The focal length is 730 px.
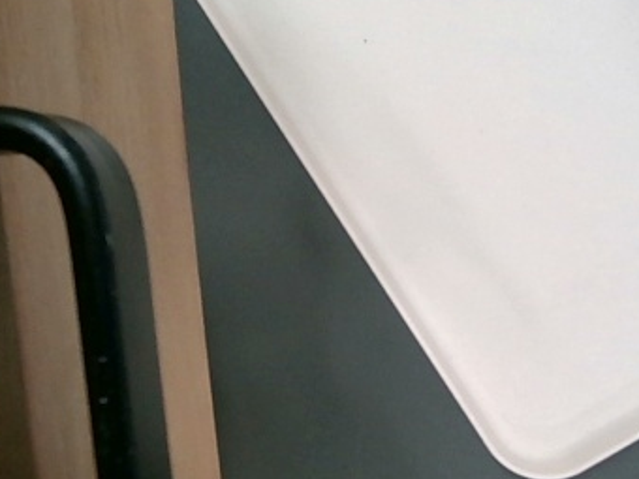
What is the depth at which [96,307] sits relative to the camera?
0.12 meters

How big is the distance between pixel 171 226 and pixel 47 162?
0.10 m

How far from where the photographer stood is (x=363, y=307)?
15.05 inches

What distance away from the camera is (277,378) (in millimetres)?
398

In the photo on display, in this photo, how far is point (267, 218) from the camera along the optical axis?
15.46 inches

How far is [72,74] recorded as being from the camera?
0.18 metres

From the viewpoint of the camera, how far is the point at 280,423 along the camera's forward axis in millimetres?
400

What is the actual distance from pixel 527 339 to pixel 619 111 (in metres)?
0.12

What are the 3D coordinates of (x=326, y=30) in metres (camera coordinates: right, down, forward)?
(0.005, -0.106, 0.377)

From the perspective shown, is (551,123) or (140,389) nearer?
(140,389)

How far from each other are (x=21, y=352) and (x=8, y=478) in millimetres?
24

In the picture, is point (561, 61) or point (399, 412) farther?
point (399, 412)

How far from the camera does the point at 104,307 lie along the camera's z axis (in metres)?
0.12

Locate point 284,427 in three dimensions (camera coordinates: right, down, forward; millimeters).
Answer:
(-18, 103, 399)

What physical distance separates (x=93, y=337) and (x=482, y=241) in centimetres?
27.4

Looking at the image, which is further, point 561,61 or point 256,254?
point 256,254

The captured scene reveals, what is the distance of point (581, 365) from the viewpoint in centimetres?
35.3
